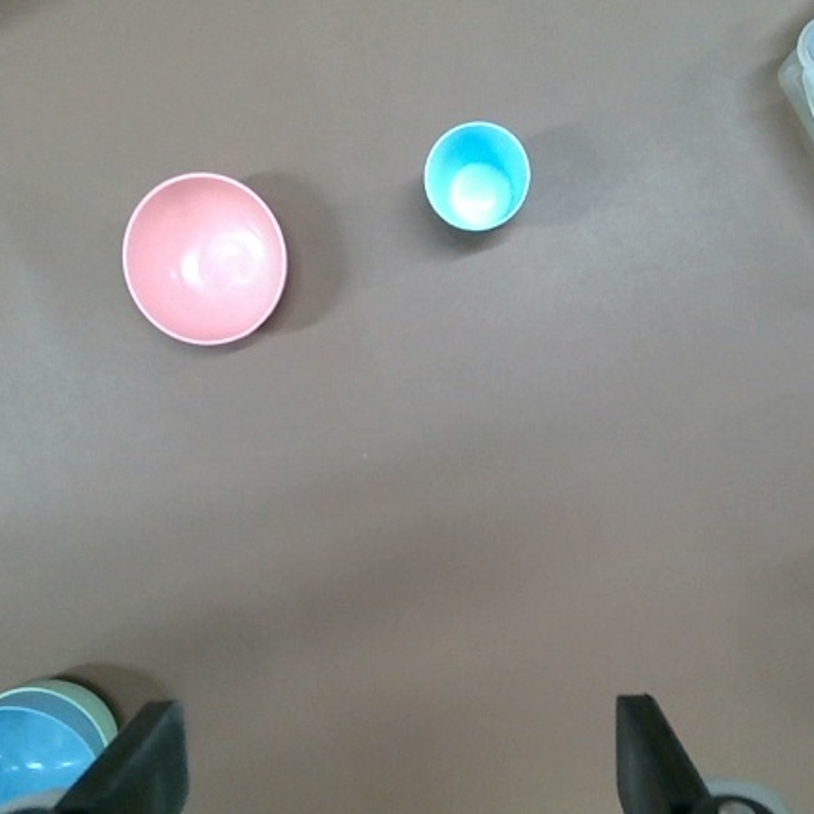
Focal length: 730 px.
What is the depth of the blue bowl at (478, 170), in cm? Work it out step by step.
Real size ≈ 8.5 cm
Opposite edges: (453, 223), (501, 126)
Size in pixels = √((501 - 453)² + (223 - 126)²) = 108 px
Distance from the camera = focal length × real size / size in pixels = 730 × 8.5 / 108 = 57.5 cm
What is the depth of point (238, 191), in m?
0.595
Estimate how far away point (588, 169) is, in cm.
59.8
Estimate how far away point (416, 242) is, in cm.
61.9
